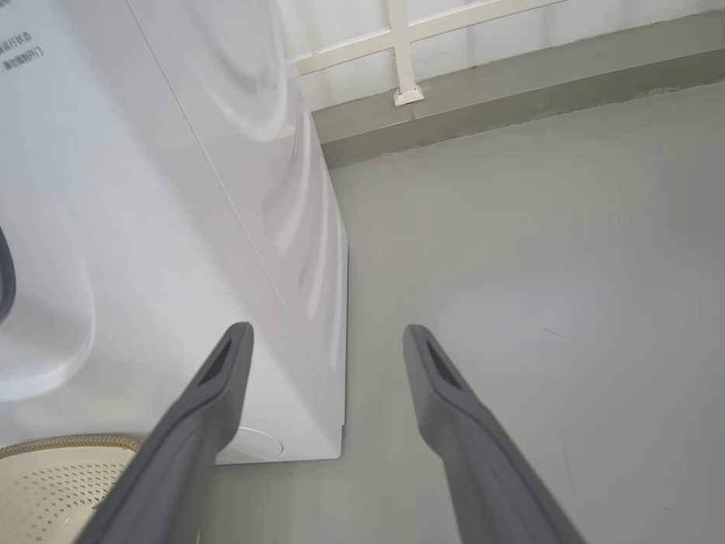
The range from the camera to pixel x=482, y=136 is 93.3 centimeters.
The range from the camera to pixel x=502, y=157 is 84.7 centimeters.
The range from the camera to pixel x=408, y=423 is 45.0 centimeters.
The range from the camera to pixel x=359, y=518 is 38.5 centimeters.
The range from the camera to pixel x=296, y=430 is 36.3 centimeters.
